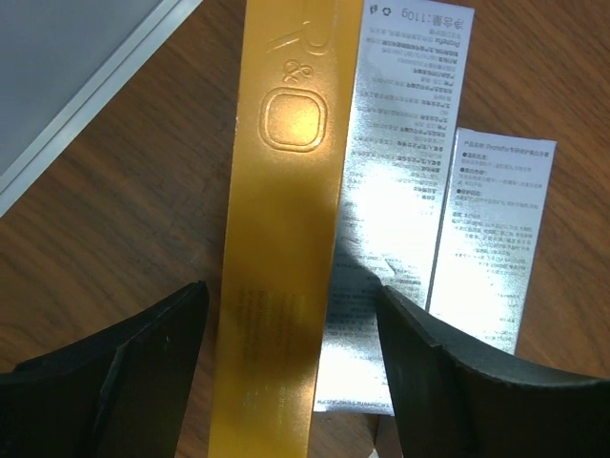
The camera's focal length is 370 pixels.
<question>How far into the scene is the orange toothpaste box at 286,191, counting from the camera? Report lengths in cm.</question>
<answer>About 12.8 cm</answer>
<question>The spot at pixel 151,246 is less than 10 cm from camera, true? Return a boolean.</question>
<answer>False</answer>
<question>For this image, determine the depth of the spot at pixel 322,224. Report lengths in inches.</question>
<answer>About 5.2 in</answer>
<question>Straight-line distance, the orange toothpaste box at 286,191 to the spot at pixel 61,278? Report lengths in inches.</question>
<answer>About 5.1 in</answer>
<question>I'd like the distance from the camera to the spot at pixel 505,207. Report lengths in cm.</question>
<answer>About 15.0 cm</answer>
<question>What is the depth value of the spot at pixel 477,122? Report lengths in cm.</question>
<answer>About 18.3 cm</answer>
